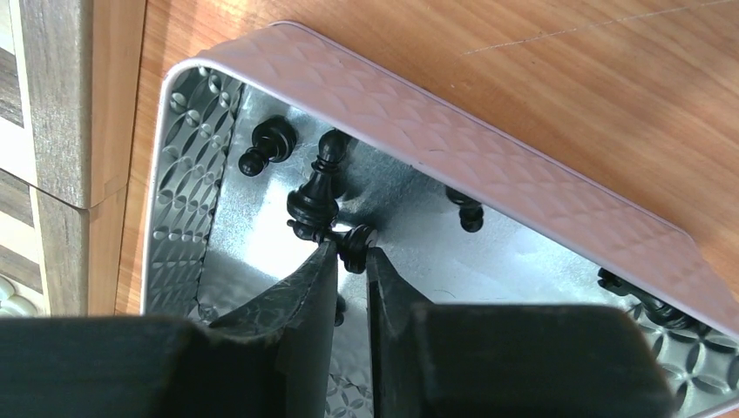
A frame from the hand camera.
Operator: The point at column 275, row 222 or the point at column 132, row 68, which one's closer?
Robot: point at column 132, row 68
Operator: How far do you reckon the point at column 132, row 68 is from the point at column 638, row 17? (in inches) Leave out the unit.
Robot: 6.4
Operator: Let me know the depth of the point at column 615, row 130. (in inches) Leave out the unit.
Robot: 4.5
